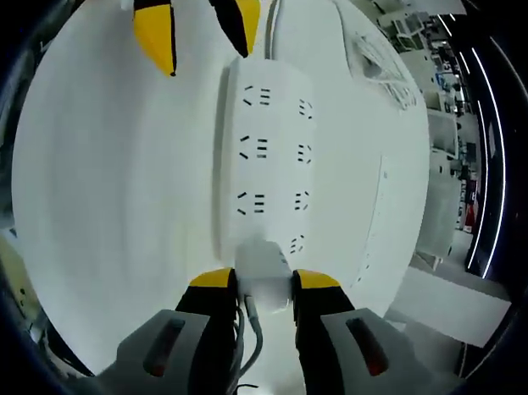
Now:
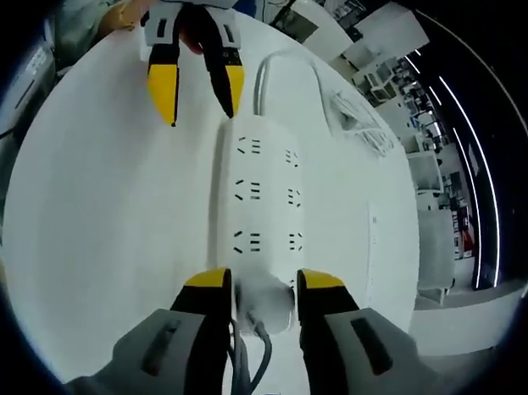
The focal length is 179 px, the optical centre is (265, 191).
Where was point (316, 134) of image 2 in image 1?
[335, 79]
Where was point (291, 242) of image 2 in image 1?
[297, 202]
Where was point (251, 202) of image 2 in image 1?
[257, 161]
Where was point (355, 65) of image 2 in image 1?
[381, 7]
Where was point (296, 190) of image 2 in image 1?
[307, 146]
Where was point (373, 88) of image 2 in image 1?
[399, 34]
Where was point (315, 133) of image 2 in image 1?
[334, 77]
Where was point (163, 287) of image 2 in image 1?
[172, 248]
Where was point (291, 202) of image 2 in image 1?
[300, 159]
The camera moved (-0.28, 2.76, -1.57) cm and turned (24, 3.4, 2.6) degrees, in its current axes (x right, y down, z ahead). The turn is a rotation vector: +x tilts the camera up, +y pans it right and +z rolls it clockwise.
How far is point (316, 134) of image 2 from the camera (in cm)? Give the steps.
Match in image 1: (335, 79)
Lens distortion: too large to triangulate
Estimated depth ≈ 28.2 cm
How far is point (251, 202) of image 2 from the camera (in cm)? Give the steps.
Match in image 1: (257, 161)
Lens distortion: small
Without the rotation = (257, 161) rotated by (-24, -3.4, -2.6) degrees = (246, 238)
Parallax in y = 238 - 202 = 36 px
Pixels from centre = 238 - 191 = 47 px
Depth = (focal length × move down - pixels from centre × move ahead) / parallax = (179 × 2.76 - 47 × (-1.57)) / 36 = (494.04 - (-73.79)) / 36 = 567.83 / 36 = 15.8 cm
